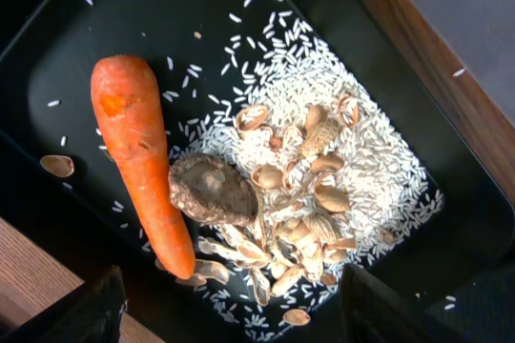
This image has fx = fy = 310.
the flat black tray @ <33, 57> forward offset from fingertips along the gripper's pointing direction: 4.1 inches
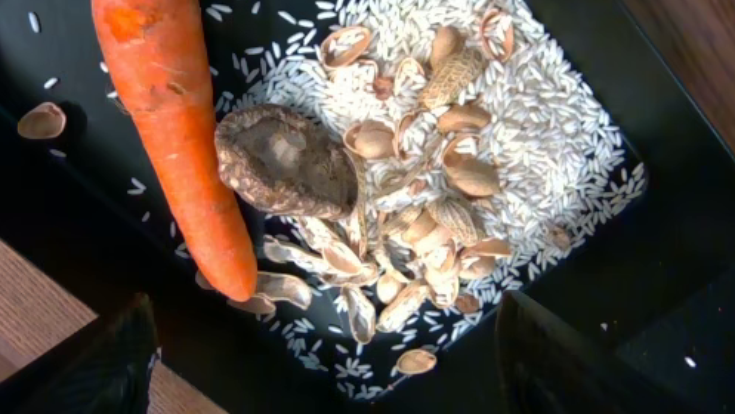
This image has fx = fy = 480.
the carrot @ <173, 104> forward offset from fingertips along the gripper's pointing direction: 2.8 inches
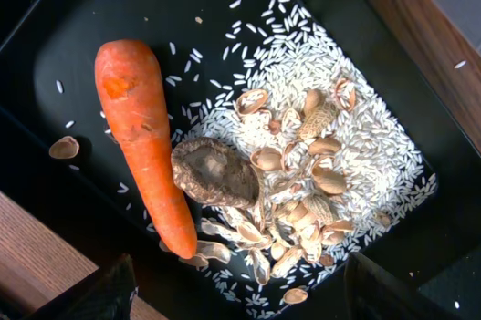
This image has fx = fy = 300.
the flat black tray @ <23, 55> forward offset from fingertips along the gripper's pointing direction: 4.1 inches
